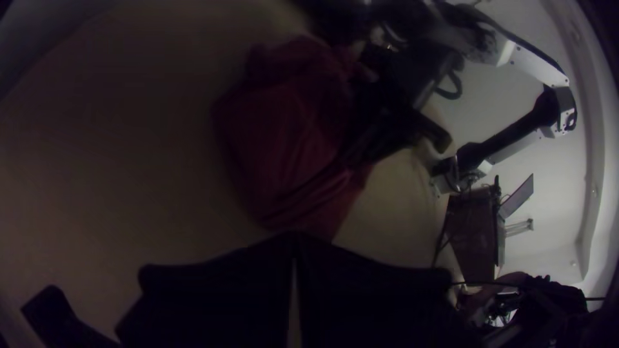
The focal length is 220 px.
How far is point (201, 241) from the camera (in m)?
0.205
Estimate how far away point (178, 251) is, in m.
0.191
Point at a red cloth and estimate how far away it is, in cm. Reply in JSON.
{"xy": [282, 115], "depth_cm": 23.4}
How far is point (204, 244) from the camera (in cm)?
20.6
